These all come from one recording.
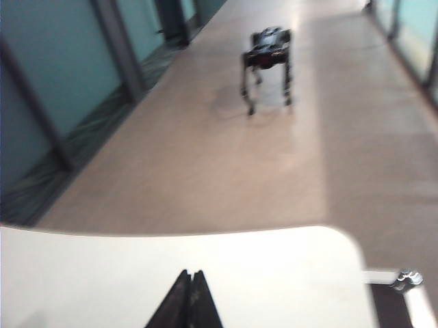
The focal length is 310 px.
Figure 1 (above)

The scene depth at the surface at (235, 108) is 2.28 m.
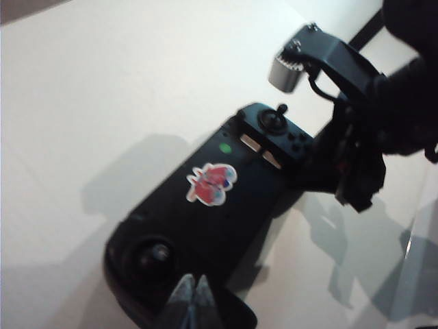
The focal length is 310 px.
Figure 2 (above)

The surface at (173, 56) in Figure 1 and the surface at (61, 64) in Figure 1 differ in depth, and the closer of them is the surface at (61, 64) in Figure 1.
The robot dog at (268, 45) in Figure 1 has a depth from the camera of 2.08 m.
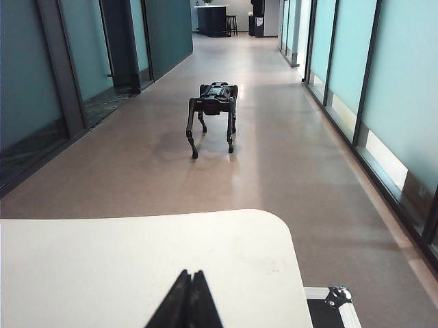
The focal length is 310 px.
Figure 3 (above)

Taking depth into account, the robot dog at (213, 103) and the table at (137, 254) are 1.79 m apart.
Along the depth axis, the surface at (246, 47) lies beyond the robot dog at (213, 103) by 3.22 m.
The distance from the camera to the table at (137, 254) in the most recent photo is 0.36 m.
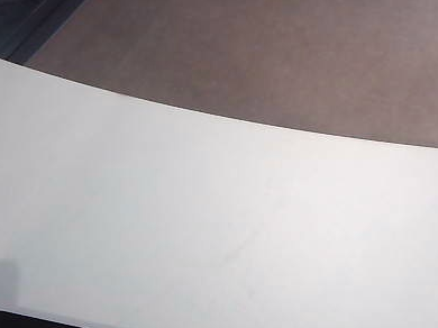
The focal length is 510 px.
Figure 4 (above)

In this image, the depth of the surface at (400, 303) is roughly 0.32 m.
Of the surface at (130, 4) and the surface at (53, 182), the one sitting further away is the surface at (130, 4).
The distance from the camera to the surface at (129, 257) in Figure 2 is 0.19 m.
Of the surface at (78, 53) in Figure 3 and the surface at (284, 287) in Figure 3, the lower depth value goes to the surface at (284, 287) in Figure 3.
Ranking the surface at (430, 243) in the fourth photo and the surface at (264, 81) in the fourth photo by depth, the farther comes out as the surface at (264, 81) in the fourth photo.
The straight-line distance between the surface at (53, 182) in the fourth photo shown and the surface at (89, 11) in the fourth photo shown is 1.45 m.
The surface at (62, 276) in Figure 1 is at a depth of 0.48 m.
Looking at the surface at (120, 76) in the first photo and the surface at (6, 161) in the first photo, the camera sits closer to the surface at (6, 161) in the first photo.
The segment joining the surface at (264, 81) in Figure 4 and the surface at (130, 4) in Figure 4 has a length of 0.59 m.
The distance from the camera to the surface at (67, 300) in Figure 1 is 0.44 m.
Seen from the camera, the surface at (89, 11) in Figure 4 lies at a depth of 1.76 m.
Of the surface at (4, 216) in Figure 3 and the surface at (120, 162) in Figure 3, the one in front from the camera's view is the surface at (4, 216) in Figure 3.
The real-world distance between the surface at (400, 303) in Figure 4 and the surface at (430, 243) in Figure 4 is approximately 0.05 m.
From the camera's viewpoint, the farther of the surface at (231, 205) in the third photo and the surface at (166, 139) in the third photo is the surface at (166, 139) in the third photo.
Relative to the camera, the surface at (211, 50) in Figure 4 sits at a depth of 1.56 m.
